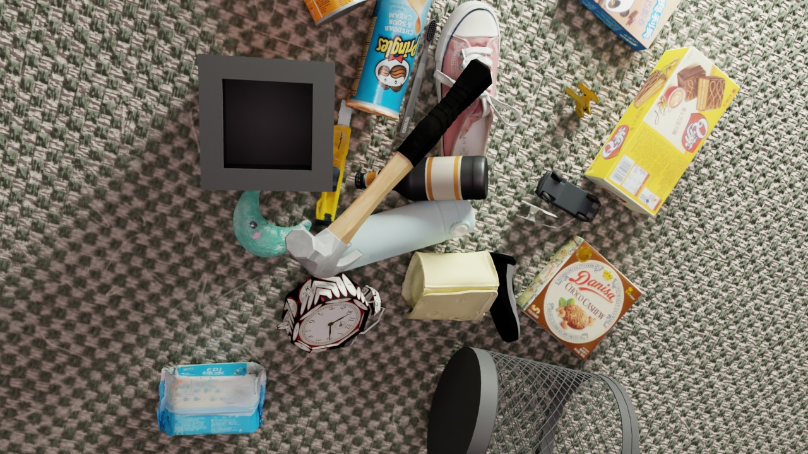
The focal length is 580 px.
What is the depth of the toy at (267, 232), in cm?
79.4
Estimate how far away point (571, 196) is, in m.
0.861
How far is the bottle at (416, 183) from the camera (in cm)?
79.1
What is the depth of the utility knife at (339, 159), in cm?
80.6
